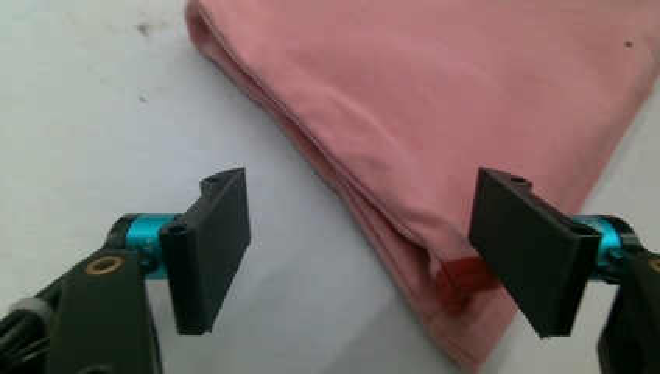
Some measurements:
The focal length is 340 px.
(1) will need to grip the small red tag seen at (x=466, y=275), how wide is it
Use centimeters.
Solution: 1.6 cm.
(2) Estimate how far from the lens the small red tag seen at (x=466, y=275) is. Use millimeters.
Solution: 94 mm.
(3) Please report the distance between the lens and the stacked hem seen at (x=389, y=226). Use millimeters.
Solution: 104 mm.
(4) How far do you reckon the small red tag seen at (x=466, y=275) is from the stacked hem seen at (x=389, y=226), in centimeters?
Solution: 2.5 cm.
